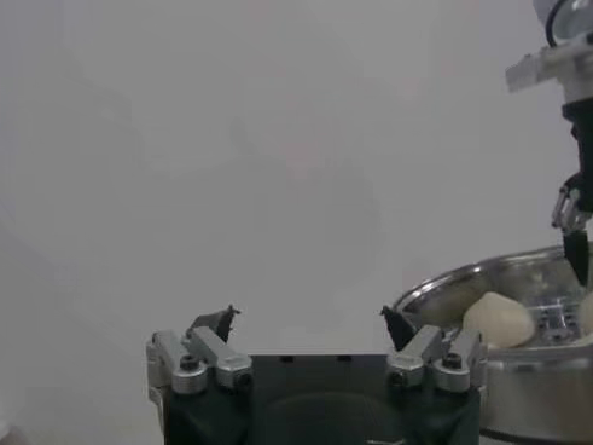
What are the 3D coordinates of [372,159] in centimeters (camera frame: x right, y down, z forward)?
(13.2, -11.0, 69.8)

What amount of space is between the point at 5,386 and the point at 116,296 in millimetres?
236

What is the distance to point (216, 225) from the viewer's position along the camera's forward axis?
67.2 cm

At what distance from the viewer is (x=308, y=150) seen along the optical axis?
0.683 m

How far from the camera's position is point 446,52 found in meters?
0.700

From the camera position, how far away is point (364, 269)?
0.709 m

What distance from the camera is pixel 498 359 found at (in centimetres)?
29.6

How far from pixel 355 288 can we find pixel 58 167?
1.762 feet

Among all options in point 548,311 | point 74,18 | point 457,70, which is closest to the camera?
point 548,311

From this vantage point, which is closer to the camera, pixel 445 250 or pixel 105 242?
pixel 105 242

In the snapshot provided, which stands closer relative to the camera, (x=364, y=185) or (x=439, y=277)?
(x=439, y=277)

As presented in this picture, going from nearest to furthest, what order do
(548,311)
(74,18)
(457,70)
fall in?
(548,311) < (74,18) < (457,70)

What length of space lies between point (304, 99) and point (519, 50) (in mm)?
399

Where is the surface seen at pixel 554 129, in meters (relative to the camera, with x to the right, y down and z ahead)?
(0.472, -0.169, 0.731)

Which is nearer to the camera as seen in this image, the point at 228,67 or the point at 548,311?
the point at 548,311

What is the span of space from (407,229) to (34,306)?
647mm

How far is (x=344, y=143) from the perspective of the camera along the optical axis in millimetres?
690

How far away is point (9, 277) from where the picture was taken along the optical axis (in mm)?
631

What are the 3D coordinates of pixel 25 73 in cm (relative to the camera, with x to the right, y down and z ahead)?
(-42.9, -23.6, 61.6)

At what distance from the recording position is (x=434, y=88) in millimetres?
702

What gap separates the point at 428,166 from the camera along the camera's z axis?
0.710m

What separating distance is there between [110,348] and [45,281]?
155 millimetres

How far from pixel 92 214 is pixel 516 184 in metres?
0.743
